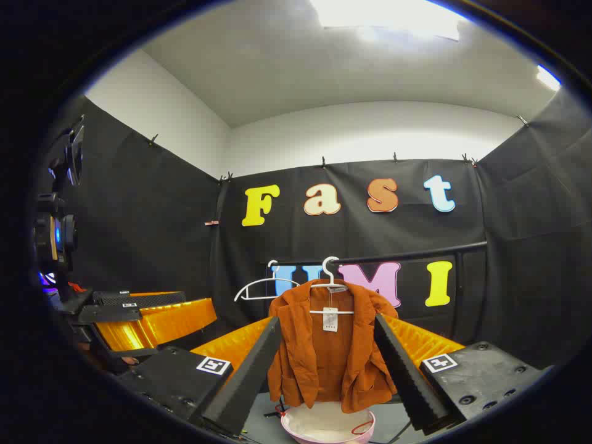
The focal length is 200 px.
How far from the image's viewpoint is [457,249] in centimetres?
26.6

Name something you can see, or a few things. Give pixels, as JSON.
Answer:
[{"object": "pink hamper", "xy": [327, 427]}]

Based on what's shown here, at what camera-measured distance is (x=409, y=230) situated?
0.987 metres

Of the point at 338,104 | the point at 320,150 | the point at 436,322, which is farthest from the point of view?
the point at 338,104

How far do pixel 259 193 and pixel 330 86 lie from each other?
5.352ft

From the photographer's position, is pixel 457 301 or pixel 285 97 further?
pixel 285 97

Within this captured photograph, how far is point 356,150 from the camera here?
5.190 feet

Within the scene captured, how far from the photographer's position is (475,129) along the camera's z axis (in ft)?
4.088

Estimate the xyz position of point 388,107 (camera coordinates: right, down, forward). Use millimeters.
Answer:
(973, -1499, 1682)

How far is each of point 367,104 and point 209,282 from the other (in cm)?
251.6

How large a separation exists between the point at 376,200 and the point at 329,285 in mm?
779

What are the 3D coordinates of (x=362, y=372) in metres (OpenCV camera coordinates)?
(0.180, 0.526, 0.404)

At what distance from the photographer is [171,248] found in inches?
38.08

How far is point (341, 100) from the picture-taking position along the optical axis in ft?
6.139

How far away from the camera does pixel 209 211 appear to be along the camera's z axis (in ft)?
4.355

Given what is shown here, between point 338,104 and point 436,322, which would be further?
point 338,104

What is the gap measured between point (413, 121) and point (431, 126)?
0.211 meters

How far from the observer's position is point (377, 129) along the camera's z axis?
5.262ft
